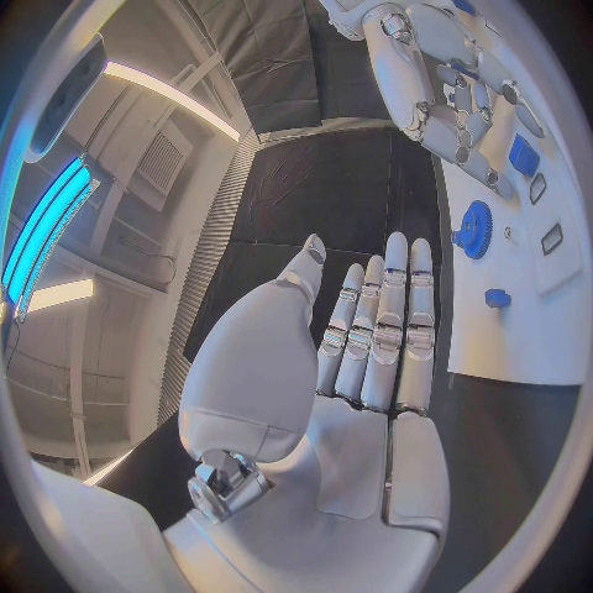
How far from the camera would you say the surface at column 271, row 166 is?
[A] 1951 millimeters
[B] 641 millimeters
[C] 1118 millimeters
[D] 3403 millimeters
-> [C]
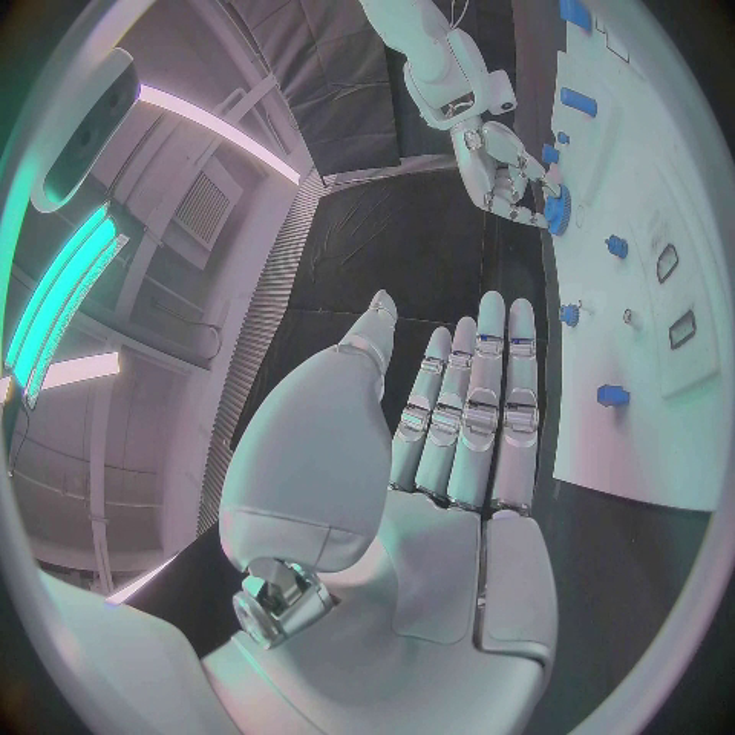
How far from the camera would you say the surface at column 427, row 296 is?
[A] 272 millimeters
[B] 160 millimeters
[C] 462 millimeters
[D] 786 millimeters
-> [D]
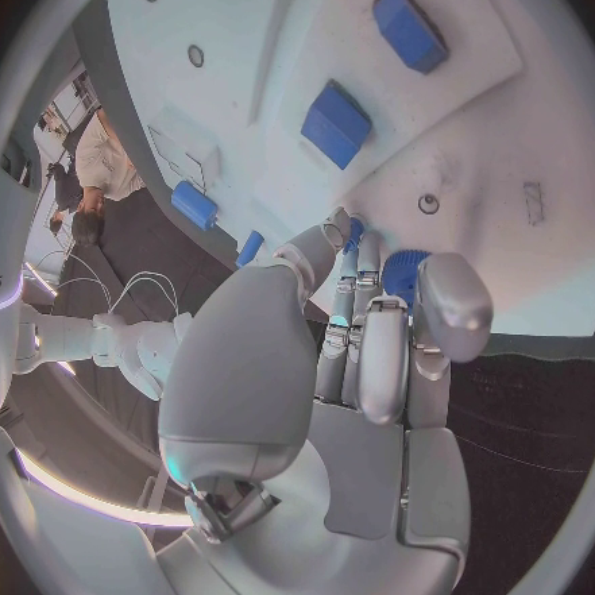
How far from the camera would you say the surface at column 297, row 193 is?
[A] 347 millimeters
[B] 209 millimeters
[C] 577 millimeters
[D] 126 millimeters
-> [D]
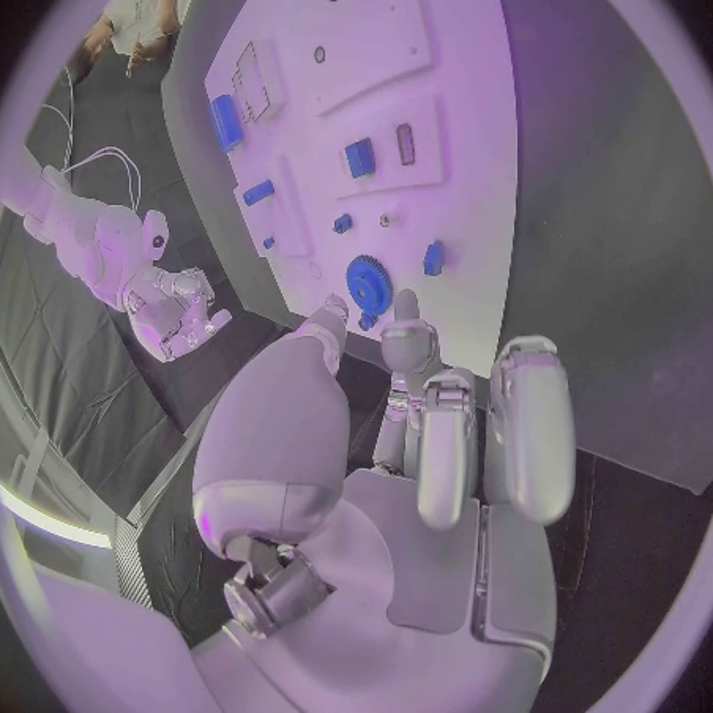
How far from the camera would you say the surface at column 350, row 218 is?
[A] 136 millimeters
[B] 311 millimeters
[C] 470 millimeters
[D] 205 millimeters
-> [D]
